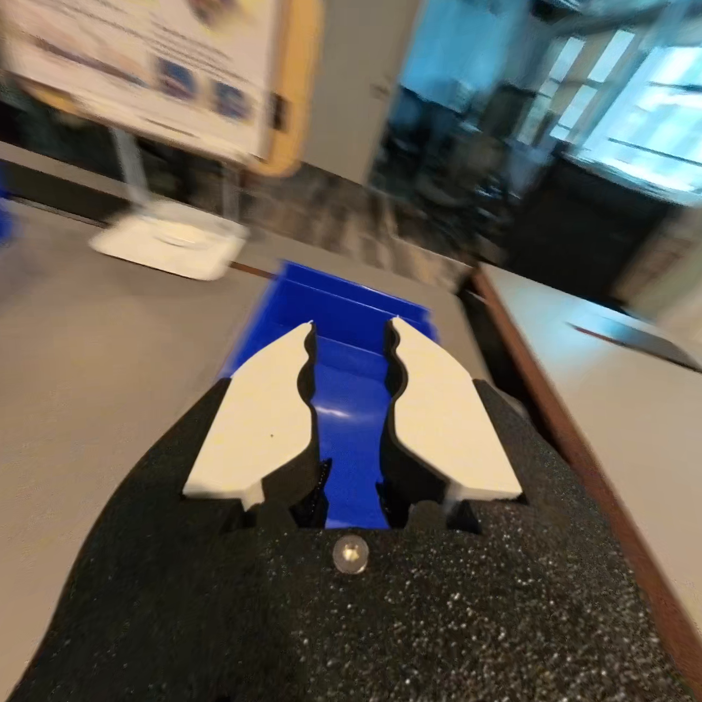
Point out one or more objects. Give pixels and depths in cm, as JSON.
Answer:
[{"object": "poster board", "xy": [152, 68], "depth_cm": 37.1}, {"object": "blue bin", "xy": [353, 304], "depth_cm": 42.9}]

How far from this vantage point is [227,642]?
0.040m

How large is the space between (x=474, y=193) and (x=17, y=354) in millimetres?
3112

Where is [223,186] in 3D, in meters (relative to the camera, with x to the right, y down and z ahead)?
(-0.996, -1.285, 2.303)

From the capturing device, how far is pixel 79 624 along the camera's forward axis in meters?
0.044

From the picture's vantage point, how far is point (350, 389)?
1.328 ft

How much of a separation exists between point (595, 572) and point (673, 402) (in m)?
0.664

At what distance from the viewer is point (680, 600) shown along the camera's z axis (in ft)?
0.789

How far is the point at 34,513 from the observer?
0.223 metres

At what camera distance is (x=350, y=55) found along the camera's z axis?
9.268 feet

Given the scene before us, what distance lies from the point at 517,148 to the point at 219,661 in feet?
13.801

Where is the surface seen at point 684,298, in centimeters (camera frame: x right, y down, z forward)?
(329.4, -51.9, 291.1)

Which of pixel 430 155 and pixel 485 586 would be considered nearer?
pixel 485 586

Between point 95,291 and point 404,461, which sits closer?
point 404,461

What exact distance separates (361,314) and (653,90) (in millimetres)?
6347

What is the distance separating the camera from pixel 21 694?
1.52 inches

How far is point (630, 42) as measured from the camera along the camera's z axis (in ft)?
12.927
